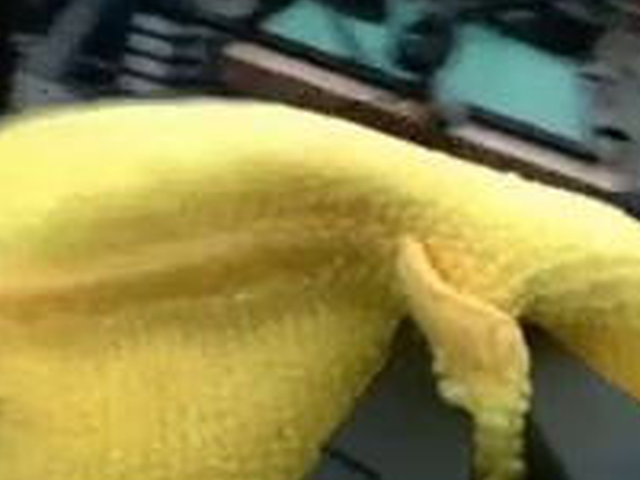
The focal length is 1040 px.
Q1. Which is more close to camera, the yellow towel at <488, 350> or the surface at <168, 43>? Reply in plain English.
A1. For the yellow towel at <488, 350> versus the surface at <168, 43>, closer to the camera is the yellow towel at <488, 350>.

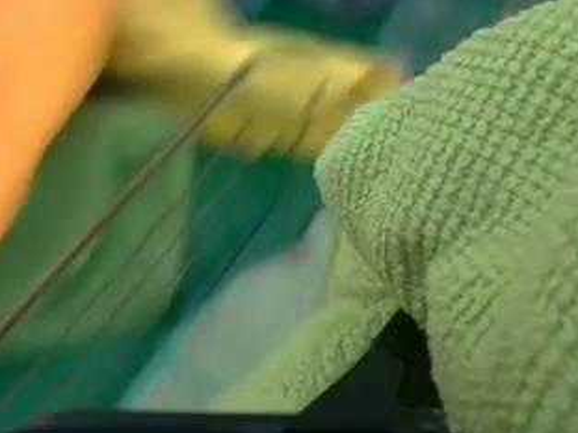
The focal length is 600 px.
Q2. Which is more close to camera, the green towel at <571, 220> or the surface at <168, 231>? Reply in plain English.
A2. For the green towel at <571, 220> versus the surface at <168, 231>, closer to the camera is the green towel at <571, 220>.

